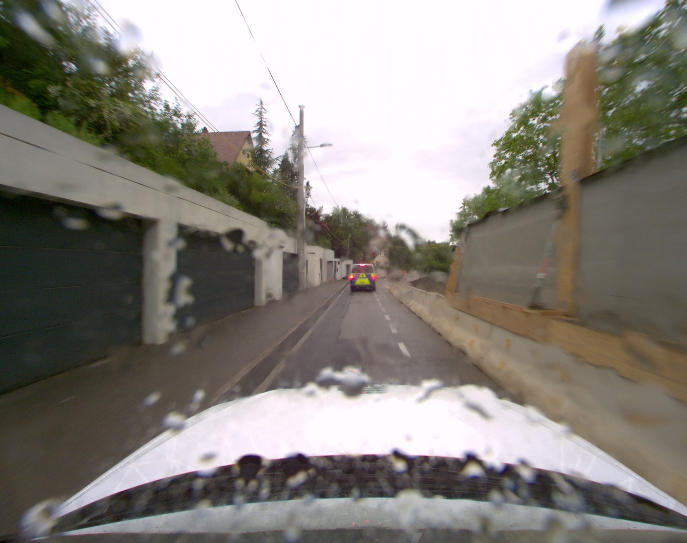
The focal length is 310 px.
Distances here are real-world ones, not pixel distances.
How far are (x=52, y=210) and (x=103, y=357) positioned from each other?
220 cm

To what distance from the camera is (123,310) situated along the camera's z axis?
17.4 ft

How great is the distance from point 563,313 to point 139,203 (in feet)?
20.4

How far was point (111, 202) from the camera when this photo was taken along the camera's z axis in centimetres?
459

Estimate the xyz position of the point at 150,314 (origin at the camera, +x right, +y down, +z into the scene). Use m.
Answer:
(-3.49, 0.77, 5.74)

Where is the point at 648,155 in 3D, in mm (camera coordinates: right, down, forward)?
(2671, -1003, 2534)

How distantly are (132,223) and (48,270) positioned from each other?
1.55 m

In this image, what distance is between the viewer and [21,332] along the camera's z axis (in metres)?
3.78

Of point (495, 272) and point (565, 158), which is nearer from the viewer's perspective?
point (565, 158)

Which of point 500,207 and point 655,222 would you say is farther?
point 500,207

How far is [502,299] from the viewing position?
4.81 m

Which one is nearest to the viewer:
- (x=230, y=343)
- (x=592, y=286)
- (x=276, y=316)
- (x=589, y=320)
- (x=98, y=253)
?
(x=589, y=320)

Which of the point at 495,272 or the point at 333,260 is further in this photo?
the point at 333,260

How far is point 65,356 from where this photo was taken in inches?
167

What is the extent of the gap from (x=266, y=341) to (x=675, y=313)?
5836 millimetres

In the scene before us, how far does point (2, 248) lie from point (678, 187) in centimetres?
647

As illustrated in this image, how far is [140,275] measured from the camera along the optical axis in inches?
224

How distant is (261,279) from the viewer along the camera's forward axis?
1148 centimetres

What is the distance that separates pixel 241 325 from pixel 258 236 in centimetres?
401

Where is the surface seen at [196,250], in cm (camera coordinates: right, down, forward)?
(-346, -50, 744)

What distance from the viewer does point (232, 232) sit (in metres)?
8.70

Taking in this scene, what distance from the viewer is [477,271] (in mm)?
6429

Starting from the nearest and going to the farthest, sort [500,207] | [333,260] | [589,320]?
[589,320]
[500,207]
[333,260]
